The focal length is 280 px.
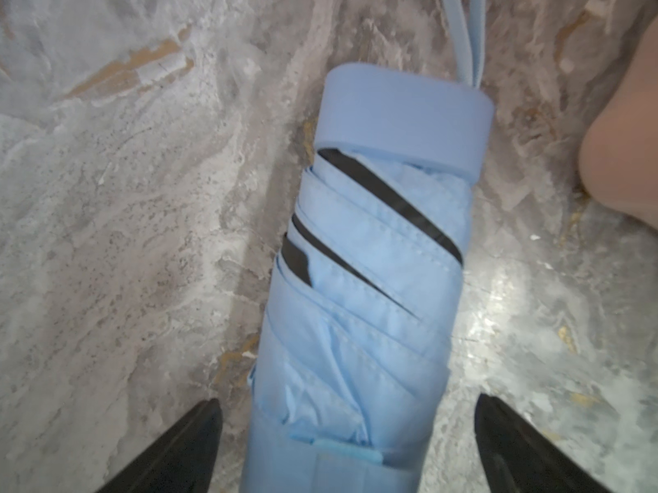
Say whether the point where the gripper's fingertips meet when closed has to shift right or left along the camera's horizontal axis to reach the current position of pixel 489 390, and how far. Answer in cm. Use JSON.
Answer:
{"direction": "right", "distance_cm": 6.1}

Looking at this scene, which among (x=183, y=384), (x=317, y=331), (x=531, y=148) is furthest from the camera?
(x=183, y=384)

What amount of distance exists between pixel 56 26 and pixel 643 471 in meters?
0.290

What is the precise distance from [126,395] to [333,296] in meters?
0.111

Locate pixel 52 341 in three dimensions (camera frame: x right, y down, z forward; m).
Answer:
(-0.116, 0.038, 0.124)

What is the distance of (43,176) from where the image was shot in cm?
11.7

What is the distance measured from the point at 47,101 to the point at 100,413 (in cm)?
12.1

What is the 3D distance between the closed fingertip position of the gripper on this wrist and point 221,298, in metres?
0.064

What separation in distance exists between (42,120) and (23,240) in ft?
0.150

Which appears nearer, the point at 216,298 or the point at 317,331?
the point at 317,331

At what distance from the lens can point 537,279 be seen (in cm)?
10.5

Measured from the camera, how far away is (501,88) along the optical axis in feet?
0.325

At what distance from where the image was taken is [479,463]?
0.376ft

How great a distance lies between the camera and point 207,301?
11.7cm

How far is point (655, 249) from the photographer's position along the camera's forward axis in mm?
100

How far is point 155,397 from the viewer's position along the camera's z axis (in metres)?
0.123

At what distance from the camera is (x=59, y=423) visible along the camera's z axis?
0.129 meters

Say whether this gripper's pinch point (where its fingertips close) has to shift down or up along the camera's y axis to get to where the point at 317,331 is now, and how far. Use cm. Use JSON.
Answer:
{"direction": "up", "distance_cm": 3.1}

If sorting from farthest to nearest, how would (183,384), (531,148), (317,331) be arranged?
(183,384)
(531,148)
(317,331)

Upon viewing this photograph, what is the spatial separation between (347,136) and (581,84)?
0.306ft

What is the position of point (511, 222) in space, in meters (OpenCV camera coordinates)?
(0.072, -0.009, 0.104)

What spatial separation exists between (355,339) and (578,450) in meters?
0.123

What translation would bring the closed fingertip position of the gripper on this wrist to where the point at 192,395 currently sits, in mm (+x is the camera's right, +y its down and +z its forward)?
(-65, 8, 28)

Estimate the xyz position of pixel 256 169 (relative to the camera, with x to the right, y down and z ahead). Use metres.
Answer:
(-0.028, -0.028, 0.109)

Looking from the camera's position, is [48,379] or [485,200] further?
[48,379]

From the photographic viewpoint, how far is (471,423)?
113mm

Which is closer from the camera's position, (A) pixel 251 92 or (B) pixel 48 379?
(A) pixel 251 92
